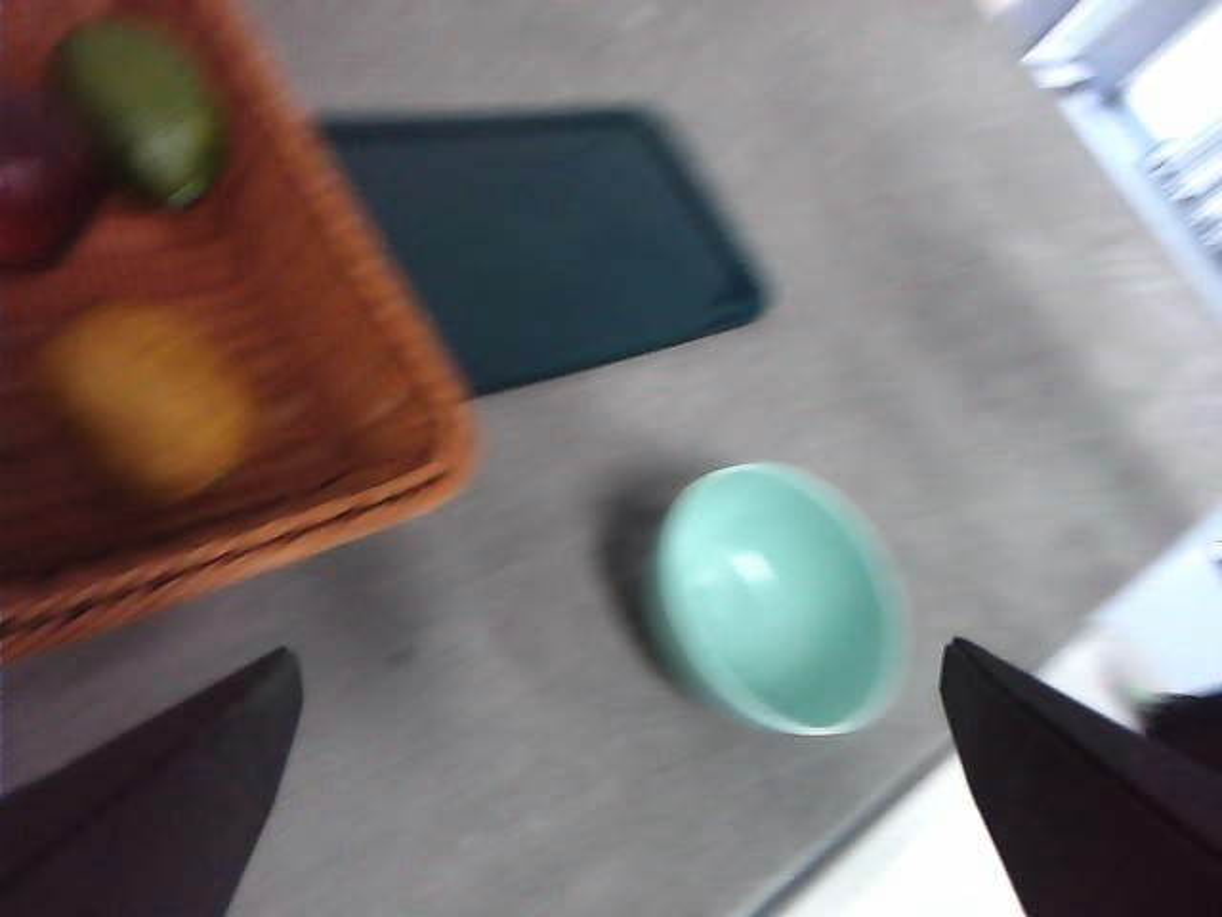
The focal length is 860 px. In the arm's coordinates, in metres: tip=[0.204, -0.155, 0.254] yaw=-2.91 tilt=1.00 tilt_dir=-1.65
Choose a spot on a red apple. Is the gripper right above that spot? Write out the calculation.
Red apple: at (52, 186)
Spot straight below the gripper: (341, 875)
Error right in the image ~ -0.143 m
Error up in the image ~ 0.198 m
Image right, in the arm's axes = (cos(yaw), sin(yaw)) = (cos(-2.91), sin(-2.91)) = (-0.973, -0.230)
Image up, in the arm's axes = (-sin(yaw), cos(yaw)) = (0.230, -0.973)
Move = error right * image right + error up * image up = -0.143 * (-0.973, -0.230) + 0.198 * (0.230, -0.973) = (0.185, -0.160) m
Goal = tip + move = (0.204, -0.155) + (0.185, -0.160) = (0.389, -0.315) m
Length of the move = sqrt(0.185**2 + (-0.160)**2) = 0.245 m
Lined up (within 0.02 m)? 0.245 >= 0.02, so no
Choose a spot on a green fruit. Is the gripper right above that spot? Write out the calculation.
Green fruit: at (134, 85)
Spot straight below the gripper: (341, 875)
Error right in the image ~ -0.133 m
Error up in the image ~ 0.252 m
Image right, in the arm's axes = (cos(yaw), sin(yaw)) = (cos(-2.91), sin(-2.91)) = (-0.973, -0.230)
Image up, in the arm's axes = (-sin(yaw), cos(yaw)) = (0.230, -0.973)
Move = error right * image right + error up * image up = -0.133 * (-0.973, -0.230) + 0.252 * (0.230, -0.973) = (0.187, -0.215) m
Goal = tip + move = (0.204, -0.155) + (0.187, -0.215) = (0.391, -0.370) m
Length of the move = sqrt(0.187**2 + (-0.215)**2) = 0.285 m
Lined up (within 0.02 m)? 0.285 >= 0.02, so no
